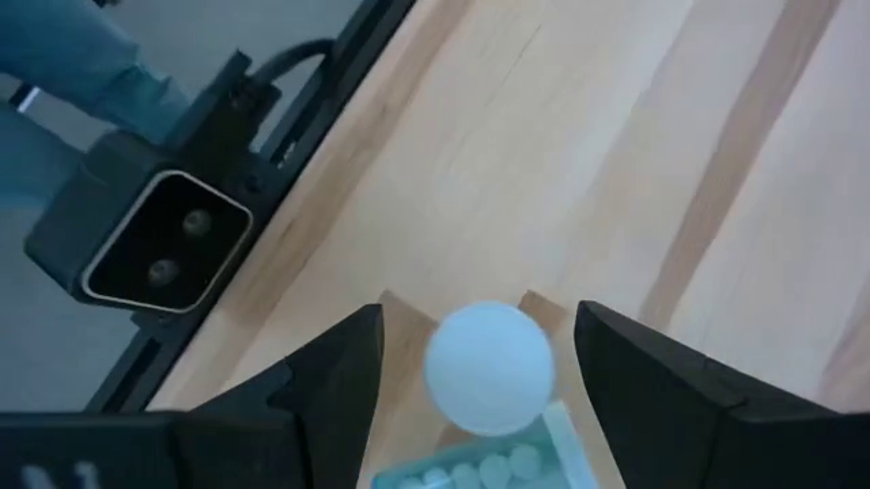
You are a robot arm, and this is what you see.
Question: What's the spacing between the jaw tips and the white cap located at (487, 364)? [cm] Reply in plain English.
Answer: Close to 2.3 cm.

